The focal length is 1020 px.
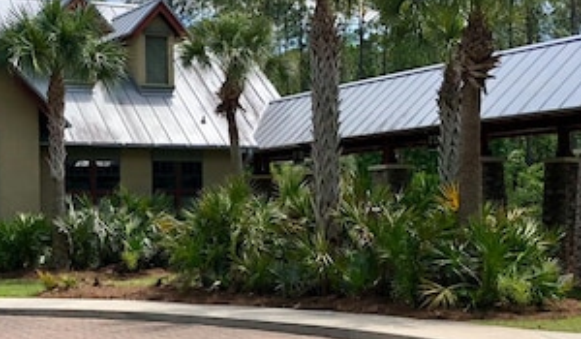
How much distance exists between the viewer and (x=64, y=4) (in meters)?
26.5

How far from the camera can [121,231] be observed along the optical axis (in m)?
24.2

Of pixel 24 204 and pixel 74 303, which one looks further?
pixel 24 204

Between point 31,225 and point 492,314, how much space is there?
12623 millimetres

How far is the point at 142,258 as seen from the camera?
79.1 feet

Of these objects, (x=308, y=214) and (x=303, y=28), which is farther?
(x=303, y=28)

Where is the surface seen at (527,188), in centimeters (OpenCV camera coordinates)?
(1040, 83, 4623)

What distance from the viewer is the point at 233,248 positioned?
1856 centimetres

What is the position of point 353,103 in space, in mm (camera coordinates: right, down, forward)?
(1689, -1792, 27840)

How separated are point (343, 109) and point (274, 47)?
265 centimetres

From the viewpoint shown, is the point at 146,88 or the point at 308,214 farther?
the point at 146,88

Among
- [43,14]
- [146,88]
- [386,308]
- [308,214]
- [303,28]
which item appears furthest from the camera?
[303,28]

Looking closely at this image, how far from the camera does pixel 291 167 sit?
817 inches

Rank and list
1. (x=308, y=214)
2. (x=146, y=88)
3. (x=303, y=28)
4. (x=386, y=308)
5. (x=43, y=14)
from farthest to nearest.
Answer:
(x=303, y=28)
(x=146, y=88)
(x=43, y=14)
(x=308, y=214)
(x=386, y=308)

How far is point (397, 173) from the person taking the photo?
84.0ft

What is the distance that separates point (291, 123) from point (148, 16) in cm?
526

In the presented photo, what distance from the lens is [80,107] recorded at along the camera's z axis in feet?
92.4

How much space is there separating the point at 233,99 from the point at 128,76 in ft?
15.2

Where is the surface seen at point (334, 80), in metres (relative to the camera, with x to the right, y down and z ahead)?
(0.77, -1.59, 18.27)

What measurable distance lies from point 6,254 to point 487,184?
37.1 feet

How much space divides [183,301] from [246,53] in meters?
10.4

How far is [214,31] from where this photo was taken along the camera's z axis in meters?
27.0

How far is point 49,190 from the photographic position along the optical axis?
89.6 feet
